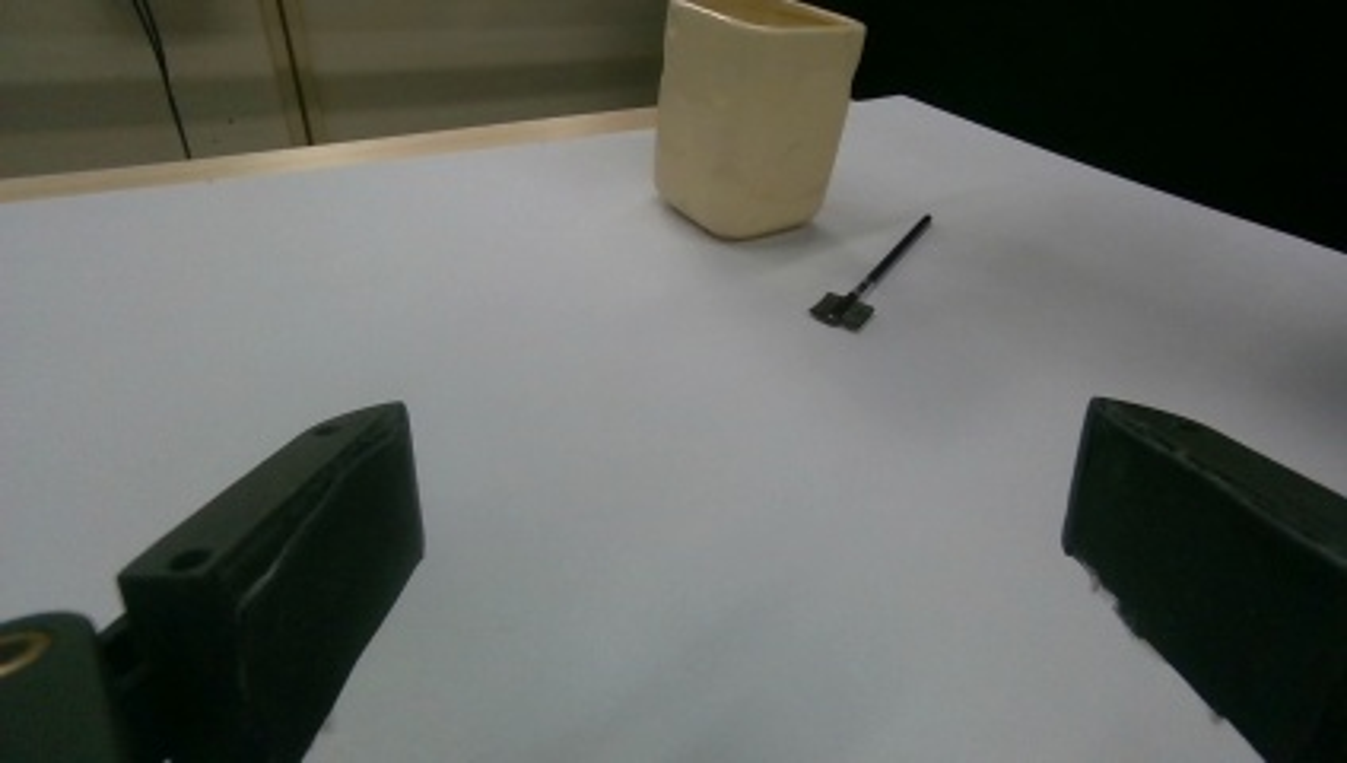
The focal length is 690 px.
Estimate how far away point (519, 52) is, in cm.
154.9
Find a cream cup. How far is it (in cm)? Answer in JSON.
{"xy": [757, 116], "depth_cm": 33.4}
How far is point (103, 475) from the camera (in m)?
0.21
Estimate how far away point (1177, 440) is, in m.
0.08
